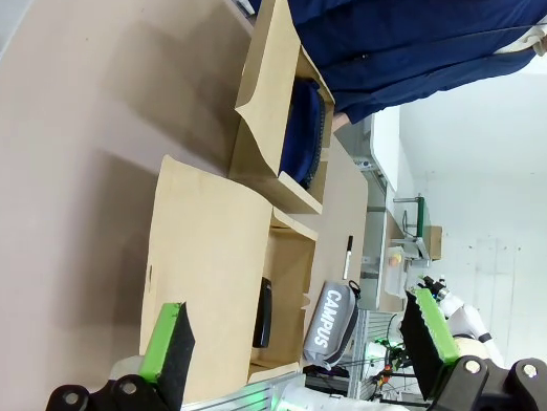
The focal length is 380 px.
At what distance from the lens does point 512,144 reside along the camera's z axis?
283.0 cm

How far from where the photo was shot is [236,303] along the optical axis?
43.5cm

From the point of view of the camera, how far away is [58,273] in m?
0.320

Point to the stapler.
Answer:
[263,311]

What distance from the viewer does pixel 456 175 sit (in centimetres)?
353.8

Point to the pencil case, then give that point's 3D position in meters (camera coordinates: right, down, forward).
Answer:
(329, 322), at (0.136, 0.283, 0.886)

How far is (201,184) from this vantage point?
387 mm

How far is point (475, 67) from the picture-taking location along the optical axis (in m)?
0.709

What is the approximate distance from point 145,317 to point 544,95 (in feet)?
9.678

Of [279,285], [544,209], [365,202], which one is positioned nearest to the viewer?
[279,285]

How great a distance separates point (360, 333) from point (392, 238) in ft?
2.074

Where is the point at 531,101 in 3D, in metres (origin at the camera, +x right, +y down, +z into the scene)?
(1.912, -0.780, 2.292)

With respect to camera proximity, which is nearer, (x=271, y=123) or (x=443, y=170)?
(x=271, y=123)

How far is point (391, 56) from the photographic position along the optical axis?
730mm

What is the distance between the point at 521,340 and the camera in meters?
2.779

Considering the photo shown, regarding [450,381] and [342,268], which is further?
[342,268]

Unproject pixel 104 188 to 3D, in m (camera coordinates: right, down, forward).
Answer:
(-0.176, -0.018, 0.369)

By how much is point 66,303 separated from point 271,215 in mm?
290

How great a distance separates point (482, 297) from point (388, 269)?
1610mm
